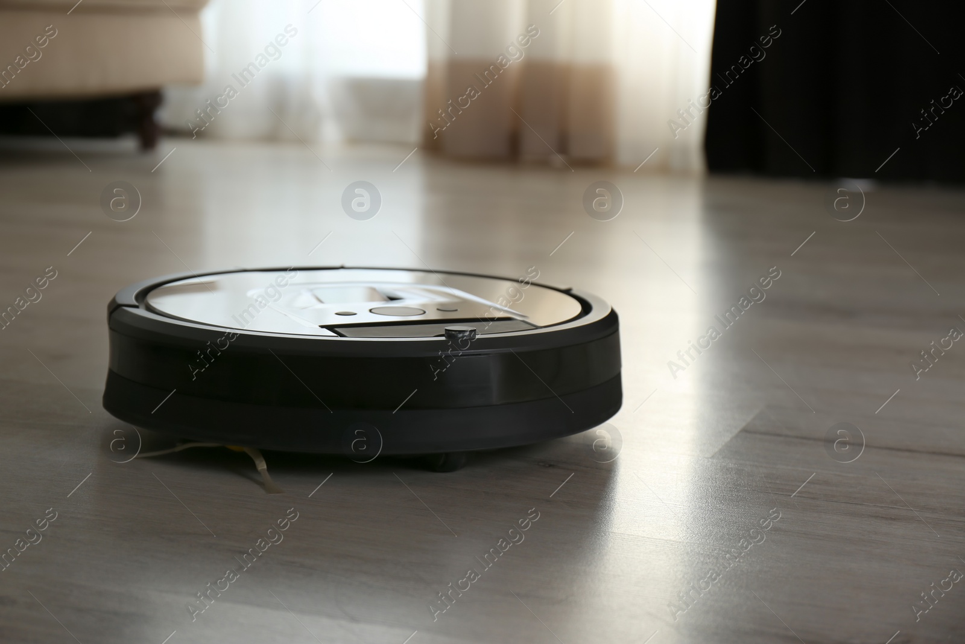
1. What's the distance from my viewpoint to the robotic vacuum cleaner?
98.4 cm
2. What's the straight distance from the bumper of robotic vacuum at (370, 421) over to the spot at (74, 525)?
18.9 cm
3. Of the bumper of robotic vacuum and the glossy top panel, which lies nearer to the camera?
The bumper of robotic vacuum
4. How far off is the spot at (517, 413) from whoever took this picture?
102.3 cm
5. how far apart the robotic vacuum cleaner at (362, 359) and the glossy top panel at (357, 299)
16.3 cm
